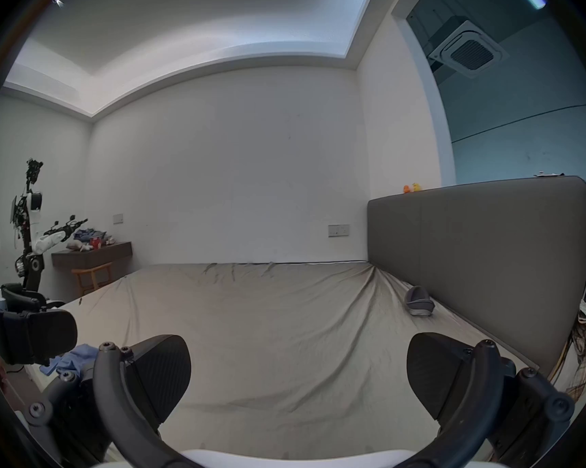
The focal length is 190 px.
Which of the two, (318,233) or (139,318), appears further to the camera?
(318,233)

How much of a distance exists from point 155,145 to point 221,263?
1.335 metres

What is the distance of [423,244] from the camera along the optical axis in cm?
77.7

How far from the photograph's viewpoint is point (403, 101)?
0.860 metres

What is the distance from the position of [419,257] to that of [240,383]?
906 millimetres

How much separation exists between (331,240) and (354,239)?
0.198 meters

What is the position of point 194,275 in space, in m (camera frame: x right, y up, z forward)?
(-0.695, -0.287, 1.230)

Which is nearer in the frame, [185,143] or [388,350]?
[388,350]

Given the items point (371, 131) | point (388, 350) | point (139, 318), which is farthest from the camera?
point (371, 131)

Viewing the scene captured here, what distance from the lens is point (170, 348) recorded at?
2.62 inches

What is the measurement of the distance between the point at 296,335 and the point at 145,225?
177.1 centimetres

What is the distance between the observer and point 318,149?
1500 mm

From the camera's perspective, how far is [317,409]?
28.6 centimetres

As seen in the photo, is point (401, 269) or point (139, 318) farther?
point (401, 269)

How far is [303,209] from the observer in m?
1.543

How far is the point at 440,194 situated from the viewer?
25.20 inches

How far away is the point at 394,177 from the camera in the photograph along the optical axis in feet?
3.695

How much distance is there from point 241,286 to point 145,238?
1.280 meters

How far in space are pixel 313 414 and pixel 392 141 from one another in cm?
141.9

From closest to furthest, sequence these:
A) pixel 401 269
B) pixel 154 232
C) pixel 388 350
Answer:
pixel 388 350, pixel 401 269, pixel 154 232

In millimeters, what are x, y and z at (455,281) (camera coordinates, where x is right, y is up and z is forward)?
(624, -174, 552)

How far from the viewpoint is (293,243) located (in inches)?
61.60

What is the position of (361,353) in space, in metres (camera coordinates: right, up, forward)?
(0.193, -0.337, 0.455)
